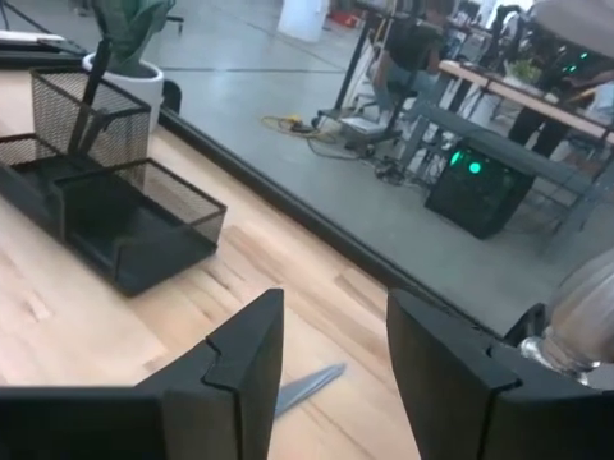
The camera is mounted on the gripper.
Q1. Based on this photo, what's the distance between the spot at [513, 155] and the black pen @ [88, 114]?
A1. 8.4 ft

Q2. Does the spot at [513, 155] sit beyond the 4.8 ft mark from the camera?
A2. yes

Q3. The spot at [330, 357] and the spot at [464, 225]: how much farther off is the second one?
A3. 7.8 ft

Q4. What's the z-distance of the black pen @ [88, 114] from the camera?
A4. 1.1 ft

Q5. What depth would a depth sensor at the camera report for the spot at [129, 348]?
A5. 0.9 ft

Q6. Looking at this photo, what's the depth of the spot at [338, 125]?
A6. 11.0 ft

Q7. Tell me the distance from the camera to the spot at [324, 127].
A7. 11.0 ft

